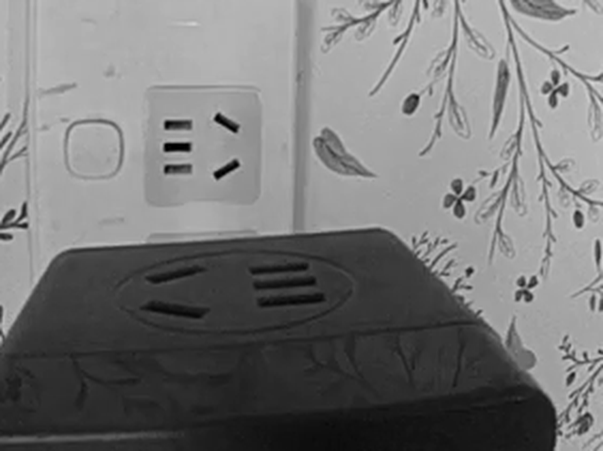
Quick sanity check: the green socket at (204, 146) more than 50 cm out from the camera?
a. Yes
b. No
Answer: b
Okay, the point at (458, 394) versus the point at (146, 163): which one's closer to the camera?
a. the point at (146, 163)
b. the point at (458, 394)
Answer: b
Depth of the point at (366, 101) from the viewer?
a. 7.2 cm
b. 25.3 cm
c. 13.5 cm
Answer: b
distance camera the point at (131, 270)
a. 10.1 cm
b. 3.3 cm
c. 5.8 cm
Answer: a
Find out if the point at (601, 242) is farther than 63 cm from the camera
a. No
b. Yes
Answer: a
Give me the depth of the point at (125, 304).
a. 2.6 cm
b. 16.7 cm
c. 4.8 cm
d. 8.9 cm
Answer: d
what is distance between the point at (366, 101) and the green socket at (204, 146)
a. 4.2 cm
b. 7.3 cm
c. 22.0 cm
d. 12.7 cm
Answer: b
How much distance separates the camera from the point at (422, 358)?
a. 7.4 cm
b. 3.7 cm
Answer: a
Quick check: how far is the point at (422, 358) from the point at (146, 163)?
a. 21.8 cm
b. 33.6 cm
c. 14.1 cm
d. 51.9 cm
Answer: c
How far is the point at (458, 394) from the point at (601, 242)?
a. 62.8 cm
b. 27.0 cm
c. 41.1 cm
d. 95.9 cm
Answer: b
